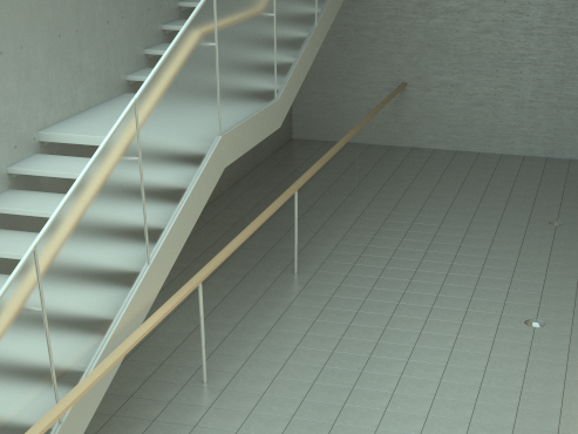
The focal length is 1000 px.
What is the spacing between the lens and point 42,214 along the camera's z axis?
7.79 m

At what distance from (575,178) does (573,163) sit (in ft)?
2.79

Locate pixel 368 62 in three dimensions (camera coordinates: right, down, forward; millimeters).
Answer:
(1143, -2042, 15693)

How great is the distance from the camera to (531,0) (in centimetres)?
1489

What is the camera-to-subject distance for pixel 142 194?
698 centimetres

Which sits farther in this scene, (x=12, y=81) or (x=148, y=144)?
(x=12, y=81)

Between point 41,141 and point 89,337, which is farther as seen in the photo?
point 41,141

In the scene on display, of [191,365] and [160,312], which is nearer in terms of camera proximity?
[160,312]

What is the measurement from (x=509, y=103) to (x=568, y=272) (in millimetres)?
5143

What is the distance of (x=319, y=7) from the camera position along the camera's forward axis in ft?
36.4

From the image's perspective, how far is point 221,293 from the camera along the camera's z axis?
9.90 meters

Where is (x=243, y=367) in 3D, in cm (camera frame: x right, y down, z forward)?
(-38, 118, 825)

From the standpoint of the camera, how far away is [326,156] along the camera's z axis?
37.2ft

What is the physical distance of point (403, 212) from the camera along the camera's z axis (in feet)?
41.2

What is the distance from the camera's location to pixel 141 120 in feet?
22.8

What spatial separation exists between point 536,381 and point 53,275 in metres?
4.07

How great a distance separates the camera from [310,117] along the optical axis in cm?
1613

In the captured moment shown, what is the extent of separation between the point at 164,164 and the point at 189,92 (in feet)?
2.14

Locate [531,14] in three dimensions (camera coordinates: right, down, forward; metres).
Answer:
(3.25, -2.54, 14.92)

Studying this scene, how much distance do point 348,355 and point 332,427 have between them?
132cm

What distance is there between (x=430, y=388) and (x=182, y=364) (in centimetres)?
205

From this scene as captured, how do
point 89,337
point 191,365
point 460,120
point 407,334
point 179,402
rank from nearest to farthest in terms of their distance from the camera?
point 89,337 → point 179,402 → point 191,365 → point 407,334 → point 460,120

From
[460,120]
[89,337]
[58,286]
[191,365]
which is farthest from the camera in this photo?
[460,120]
